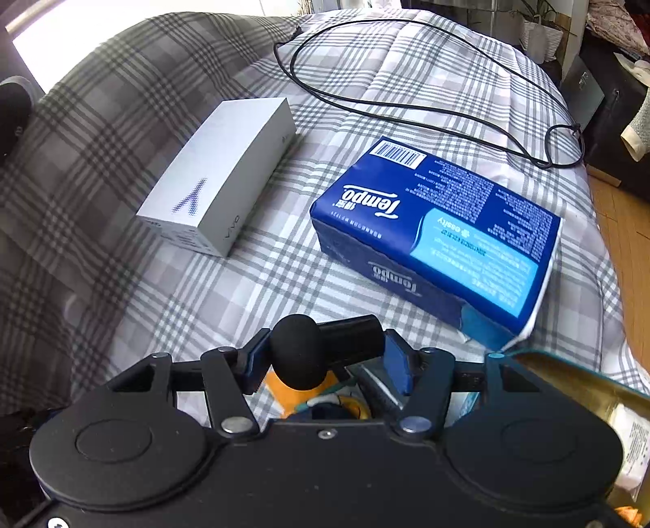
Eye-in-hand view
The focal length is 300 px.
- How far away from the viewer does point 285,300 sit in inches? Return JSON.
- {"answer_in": 9}
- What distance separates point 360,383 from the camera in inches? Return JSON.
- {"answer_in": 7}
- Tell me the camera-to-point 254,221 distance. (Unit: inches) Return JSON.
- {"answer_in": 11}
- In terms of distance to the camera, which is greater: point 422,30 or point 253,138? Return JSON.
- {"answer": "point 422,30"}
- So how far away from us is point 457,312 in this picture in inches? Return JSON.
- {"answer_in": 7}
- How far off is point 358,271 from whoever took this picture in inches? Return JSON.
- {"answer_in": 9}
